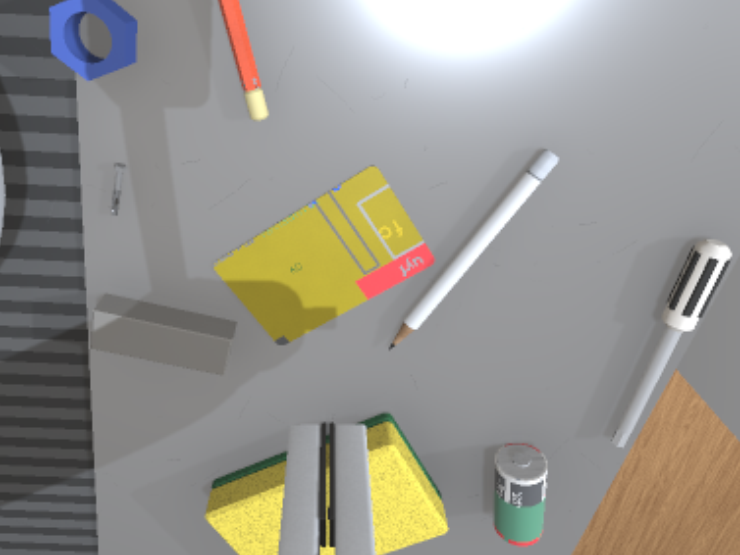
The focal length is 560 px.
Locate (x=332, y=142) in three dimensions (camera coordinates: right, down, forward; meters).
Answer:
(-0.016, -0.055, 0.223)

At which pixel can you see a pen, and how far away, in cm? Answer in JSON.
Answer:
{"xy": [477, 242], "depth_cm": 24.1}

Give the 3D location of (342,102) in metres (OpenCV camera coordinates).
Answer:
(-0.012, -0.068, 0.216)

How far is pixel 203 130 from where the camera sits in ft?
0.713

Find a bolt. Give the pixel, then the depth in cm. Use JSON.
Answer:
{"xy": [116, 187], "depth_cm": 22.2}

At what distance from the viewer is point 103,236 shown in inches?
9.28

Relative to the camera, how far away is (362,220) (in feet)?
0.786

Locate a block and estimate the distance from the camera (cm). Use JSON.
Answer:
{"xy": [161, 334], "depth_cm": 24.3}

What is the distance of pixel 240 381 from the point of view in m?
0.278

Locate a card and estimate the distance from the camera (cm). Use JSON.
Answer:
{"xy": [326, 257], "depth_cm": 24.7}

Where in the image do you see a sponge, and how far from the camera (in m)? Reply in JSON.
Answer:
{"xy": [393, 501], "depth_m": 0.288}

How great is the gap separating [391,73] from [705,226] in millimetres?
152

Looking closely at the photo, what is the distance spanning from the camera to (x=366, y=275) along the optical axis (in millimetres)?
252

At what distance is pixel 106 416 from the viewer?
0.932 ft

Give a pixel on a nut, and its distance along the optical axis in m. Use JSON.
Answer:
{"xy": [71, 36], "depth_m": 0.191}

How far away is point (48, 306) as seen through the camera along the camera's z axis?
253mm

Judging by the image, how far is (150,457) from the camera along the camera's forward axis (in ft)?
0.982
